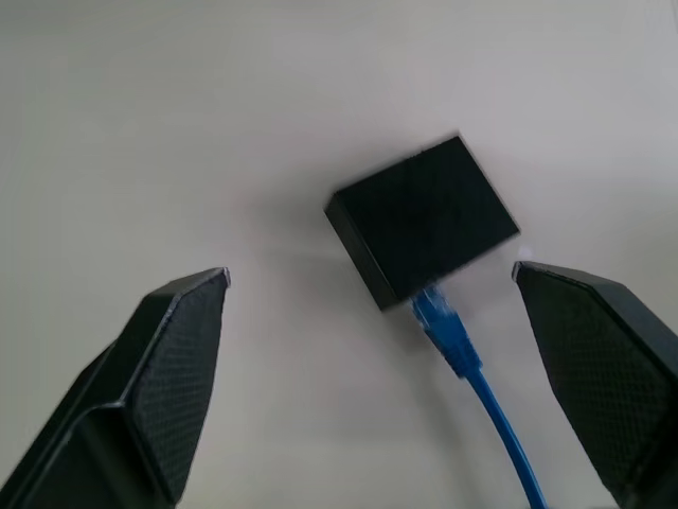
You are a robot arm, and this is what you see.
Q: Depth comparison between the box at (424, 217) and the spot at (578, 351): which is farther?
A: The box at (424, 217)
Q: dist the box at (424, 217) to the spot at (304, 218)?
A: 0.041 metres
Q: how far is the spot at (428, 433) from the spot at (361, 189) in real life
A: 0.081 metres
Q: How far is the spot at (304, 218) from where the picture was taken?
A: 0.145 metres
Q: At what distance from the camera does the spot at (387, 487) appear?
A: 0.123 metres
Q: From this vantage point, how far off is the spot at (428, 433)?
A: 0.131 metres
